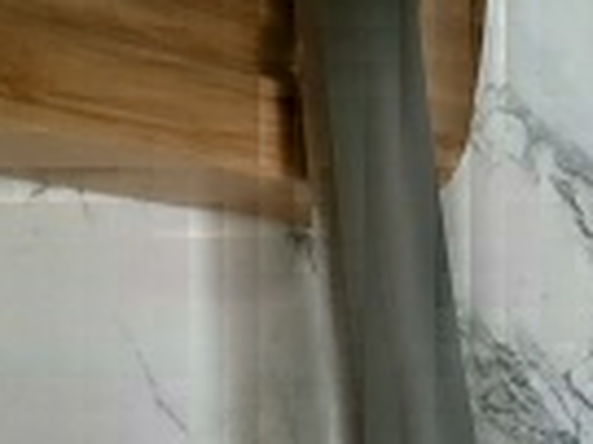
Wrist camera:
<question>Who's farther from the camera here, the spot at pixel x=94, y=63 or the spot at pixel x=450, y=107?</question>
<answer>The spot at pixel x=450, y=107 is further.</answer>
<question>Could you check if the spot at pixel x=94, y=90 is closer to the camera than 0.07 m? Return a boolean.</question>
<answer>False</answer>
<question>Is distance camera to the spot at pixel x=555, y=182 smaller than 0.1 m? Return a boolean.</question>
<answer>False</answer>
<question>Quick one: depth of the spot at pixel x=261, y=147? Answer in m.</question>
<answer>It's 0.185 m away.</answer>
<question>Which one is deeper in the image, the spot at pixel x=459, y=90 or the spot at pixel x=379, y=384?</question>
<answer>I think the spot at pixel x=459, y=90.</answer>
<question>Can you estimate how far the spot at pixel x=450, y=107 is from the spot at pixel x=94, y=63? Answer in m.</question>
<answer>Just about 0.063 m.</answer>
